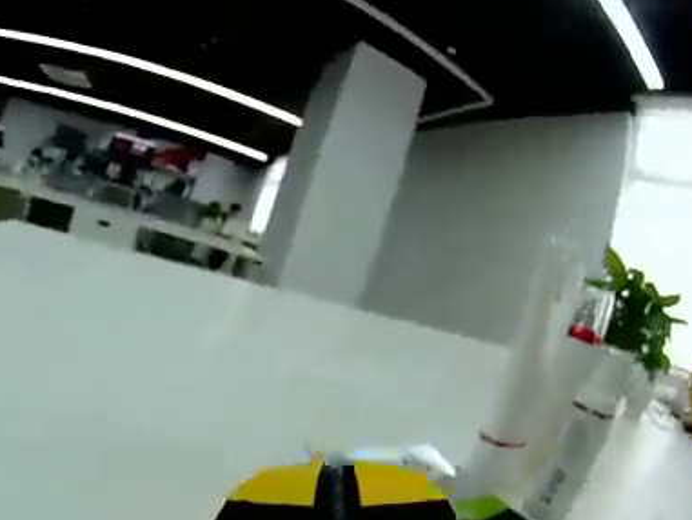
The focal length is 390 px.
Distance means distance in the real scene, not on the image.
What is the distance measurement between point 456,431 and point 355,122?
277.7cm

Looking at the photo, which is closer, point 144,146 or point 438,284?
point 438,284

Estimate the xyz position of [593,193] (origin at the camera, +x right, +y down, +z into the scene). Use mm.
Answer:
(1688, -475, 2215)

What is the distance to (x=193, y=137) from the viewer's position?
14.402 ft

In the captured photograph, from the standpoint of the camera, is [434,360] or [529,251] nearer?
[434,360]

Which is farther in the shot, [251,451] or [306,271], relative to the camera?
[306,271]

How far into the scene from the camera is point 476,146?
3.19 meters

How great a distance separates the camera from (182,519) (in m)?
0.12

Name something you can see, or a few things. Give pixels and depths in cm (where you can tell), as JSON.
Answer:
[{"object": "white table", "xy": [0, 408]}, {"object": "shorter white bottle", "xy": [582, 419], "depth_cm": 18.9}, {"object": "clear tall bottle", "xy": [514, 373]}, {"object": "potted plant", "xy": [632, 313], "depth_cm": 73.8}]

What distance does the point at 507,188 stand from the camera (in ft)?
9.24

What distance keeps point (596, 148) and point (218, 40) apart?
3.48m

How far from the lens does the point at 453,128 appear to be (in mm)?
3485

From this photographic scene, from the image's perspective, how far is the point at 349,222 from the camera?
2937 millimetres

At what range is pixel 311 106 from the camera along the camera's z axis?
315.3cm

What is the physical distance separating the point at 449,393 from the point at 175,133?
187.67 inches

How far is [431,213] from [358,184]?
2.767 feet

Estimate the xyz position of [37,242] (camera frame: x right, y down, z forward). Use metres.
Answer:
(-0.516, -0.039, 0.493)

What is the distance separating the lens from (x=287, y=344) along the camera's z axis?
0.46 meters
